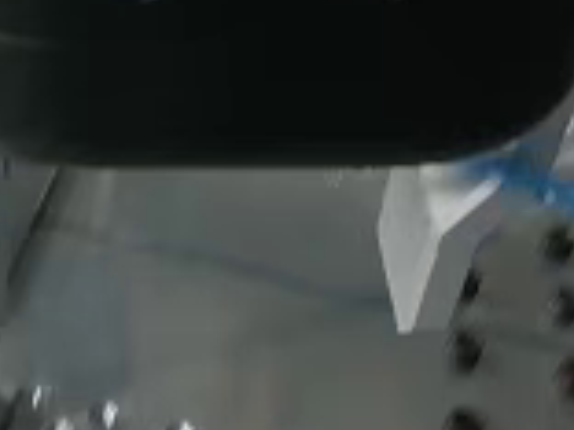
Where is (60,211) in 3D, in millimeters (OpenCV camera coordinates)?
(-70, -1, 340)

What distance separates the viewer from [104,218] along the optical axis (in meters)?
0.343

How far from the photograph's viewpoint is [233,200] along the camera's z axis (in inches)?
14.31

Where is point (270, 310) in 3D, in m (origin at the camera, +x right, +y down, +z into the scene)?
(-0.005, 0.028, 0.327)

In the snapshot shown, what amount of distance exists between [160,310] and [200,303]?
13mm

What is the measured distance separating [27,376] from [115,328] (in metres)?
0.031

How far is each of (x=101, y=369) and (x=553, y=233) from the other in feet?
0.531

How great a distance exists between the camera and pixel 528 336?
342 mm

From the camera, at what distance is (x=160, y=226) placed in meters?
0.346

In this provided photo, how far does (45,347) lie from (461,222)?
0.171 m

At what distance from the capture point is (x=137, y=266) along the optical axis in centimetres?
32.9

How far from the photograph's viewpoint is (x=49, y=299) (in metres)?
0.310

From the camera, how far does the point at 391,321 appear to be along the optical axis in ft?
1.098

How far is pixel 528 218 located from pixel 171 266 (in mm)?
127

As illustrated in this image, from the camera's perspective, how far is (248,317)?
323 mm

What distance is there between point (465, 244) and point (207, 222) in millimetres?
200

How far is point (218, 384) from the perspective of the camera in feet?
0.986

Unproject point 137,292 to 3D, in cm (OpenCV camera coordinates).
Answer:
(-4.3, 2.2, 32.0)
